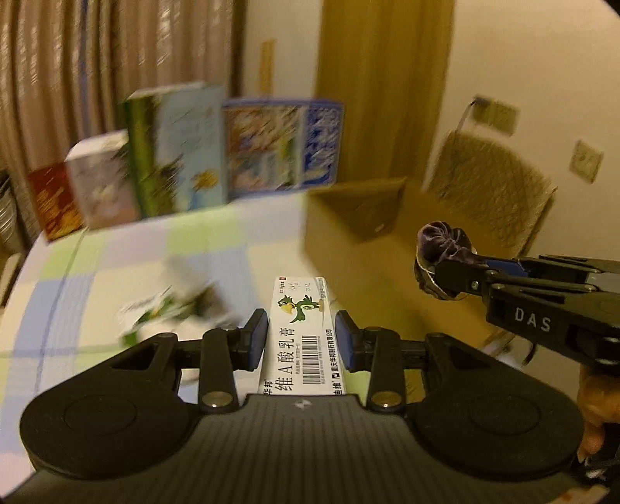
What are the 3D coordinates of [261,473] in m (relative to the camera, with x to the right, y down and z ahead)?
(-0.007, 0.040, 0.039)

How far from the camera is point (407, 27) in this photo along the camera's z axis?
25.17 inches

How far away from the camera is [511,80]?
0.581 metres

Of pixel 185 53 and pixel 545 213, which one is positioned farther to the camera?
pixel 185 53

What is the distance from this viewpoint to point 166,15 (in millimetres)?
893

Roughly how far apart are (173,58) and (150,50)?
0.428 feet

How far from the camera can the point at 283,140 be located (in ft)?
2.058

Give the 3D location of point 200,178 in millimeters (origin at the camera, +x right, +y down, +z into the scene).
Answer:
(-214, -143, 571)

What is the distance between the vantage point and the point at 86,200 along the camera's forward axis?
473mm

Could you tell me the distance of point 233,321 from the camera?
1.252 feet

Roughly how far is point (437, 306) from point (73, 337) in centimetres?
57.2

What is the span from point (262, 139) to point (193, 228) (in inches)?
9.64

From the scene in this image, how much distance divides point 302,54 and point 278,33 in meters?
0.240

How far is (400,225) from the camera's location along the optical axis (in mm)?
556

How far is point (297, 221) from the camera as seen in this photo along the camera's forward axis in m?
0.608

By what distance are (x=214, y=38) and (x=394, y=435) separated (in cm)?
154.4

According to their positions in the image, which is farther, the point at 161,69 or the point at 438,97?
the point at 161,69

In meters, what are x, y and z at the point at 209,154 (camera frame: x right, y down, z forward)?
(-0.190, -0.186, 0.550)

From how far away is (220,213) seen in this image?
61.0 centimetres

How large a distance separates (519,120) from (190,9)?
4.719 ft

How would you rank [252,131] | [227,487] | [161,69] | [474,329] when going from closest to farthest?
[227,487]
[474,329]
[252,131]
[161,69]

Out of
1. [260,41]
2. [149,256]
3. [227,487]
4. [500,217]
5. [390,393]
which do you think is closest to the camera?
[227,487]

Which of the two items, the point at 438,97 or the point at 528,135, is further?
the point at 438,97
